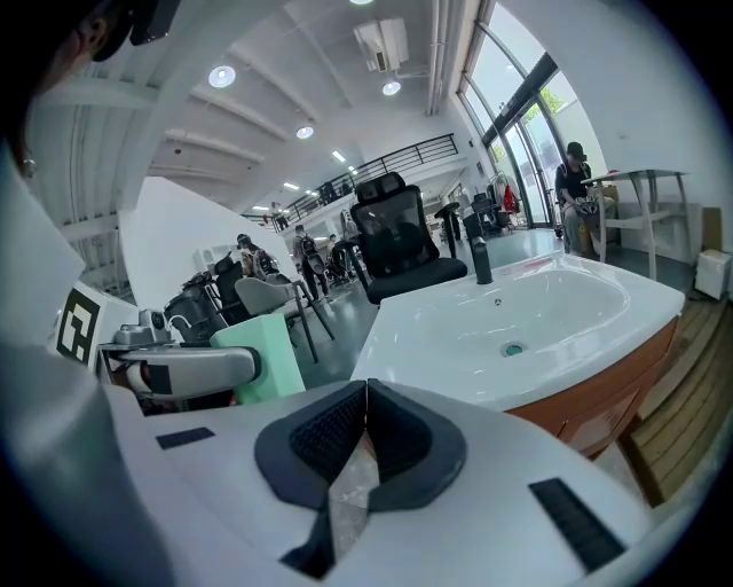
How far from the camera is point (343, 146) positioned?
469.3 cm

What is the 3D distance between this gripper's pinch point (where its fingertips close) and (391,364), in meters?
0.172

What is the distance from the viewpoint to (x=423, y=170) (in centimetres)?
455.6

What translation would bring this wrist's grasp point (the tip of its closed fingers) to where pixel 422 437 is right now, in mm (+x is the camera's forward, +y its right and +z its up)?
(-46, 31, -10)

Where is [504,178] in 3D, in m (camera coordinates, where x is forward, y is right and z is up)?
(2.936, 3.168, 2.654)

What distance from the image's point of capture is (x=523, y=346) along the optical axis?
0.181 metres

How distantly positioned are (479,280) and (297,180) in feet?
21.535

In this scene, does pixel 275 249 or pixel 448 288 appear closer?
pixel 448 288

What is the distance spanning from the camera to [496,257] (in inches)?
91.89

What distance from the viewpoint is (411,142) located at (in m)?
4.504

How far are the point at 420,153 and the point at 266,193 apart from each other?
5316mm

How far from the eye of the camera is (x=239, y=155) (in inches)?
149.22

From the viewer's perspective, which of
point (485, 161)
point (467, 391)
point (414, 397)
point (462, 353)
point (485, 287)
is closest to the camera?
point (414, 397)

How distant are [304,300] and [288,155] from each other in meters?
5.898

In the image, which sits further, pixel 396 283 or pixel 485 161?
pixel 485 161

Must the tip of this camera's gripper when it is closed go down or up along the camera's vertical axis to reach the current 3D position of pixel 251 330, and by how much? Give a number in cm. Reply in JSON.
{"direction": "up", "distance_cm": 2.6}

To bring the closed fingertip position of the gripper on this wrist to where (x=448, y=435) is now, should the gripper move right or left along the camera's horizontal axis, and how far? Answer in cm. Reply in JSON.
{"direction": "right", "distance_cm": 4.0}

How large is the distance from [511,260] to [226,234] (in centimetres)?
525.9

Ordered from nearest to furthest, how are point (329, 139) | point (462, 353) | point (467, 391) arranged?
point (467, 391)
point (462, 353)
point (329, 139)

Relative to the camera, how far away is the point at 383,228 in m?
1.148

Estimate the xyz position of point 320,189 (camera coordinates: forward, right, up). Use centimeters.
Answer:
(525.3, -159.5, 350.1)

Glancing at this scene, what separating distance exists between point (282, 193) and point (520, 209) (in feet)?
22.937

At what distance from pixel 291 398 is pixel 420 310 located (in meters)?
0.364

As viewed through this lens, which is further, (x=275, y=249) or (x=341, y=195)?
(x=341, y=195)

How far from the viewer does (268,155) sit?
433.6cm

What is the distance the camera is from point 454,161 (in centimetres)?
427.4

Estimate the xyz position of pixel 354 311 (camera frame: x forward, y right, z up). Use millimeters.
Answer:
(2194, -163, -232)
